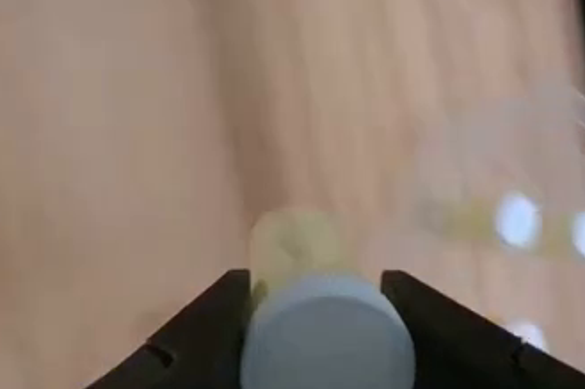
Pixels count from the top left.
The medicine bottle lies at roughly 8.1 centimeters from the camera.
